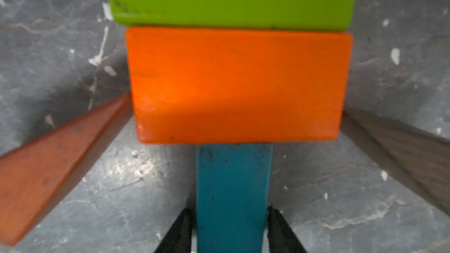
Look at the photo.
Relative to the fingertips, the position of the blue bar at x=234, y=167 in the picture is higher.
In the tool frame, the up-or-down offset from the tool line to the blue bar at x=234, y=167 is 3.3cm up.
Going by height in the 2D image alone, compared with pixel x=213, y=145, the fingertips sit lower.
